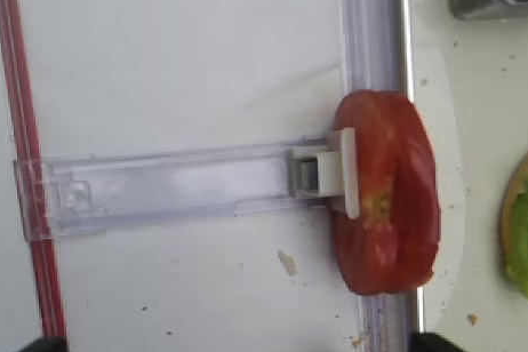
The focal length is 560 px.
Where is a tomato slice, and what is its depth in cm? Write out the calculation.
Position in the image: (388, 246)
Endpoints: (385, 92), (385, 292)
Size in the image = 292 − 92 = 200 px
Real size ≈ 8.7 cm
Distance = focal length × real size ÷ size in the image = 560 × 8.7 ÷ 200 = 24.4 cm
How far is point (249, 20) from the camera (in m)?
0.277
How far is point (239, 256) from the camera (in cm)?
29.2
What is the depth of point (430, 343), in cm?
11.0
